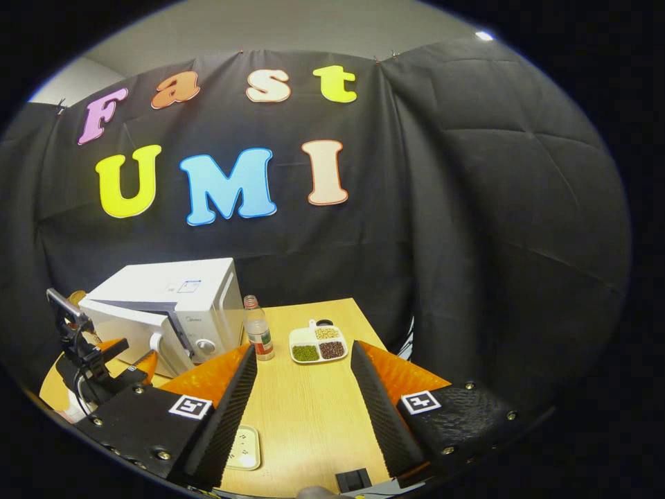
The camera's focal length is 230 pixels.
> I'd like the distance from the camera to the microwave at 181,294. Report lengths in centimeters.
39.3
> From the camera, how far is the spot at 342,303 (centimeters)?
81.1
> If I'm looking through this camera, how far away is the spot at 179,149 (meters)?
0.615
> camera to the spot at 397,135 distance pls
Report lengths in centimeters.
80.5
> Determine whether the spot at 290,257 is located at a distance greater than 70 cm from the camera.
Yep
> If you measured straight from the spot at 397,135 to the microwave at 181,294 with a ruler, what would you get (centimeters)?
99.4
